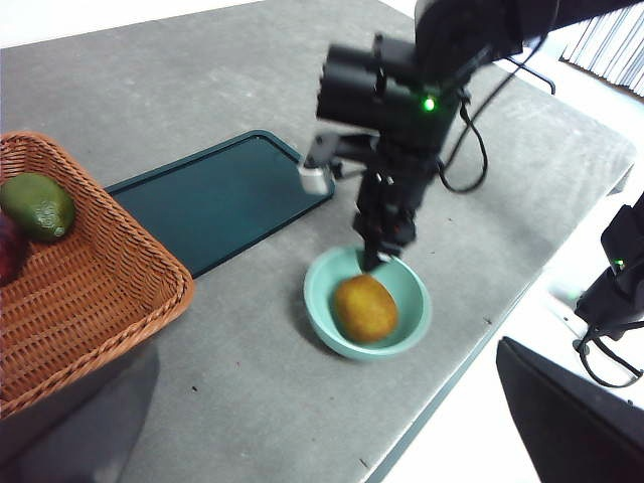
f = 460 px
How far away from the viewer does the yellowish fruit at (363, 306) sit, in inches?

17.3 inches

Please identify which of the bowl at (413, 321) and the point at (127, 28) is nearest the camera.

the bowl at (413, 321)

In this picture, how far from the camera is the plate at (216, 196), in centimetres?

56.0 centimetres

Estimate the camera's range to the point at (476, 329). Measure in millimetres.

506 millimetres

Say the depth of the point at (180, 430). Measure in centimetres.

37.7 centimetres

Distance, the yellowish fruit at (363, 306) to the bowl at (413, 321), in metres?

0.051 metres

